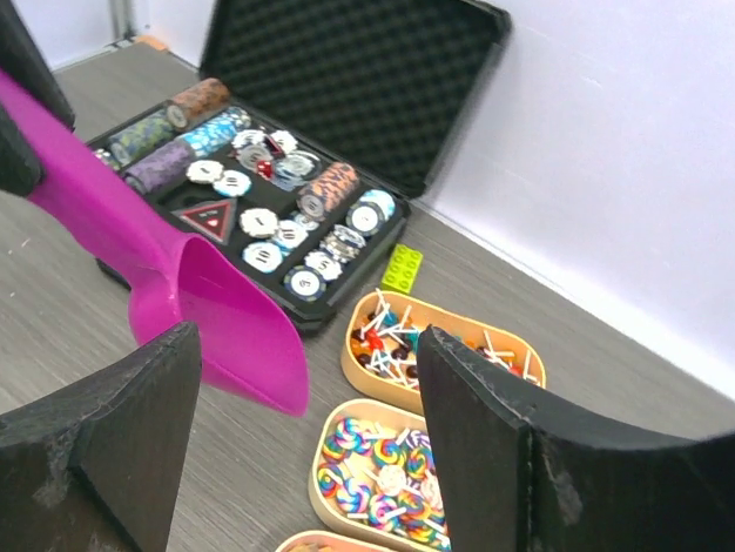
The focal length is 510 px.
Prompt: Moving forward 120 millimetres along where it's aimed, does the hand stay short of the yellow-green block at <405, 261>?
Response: yes

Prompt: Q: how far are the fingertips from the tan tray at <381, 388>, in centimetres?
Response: 32.3

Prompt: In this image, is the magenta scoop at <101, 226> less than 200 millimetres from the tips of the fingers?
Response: yes

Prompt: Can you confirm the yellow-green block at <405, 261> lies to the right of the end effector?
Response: yes

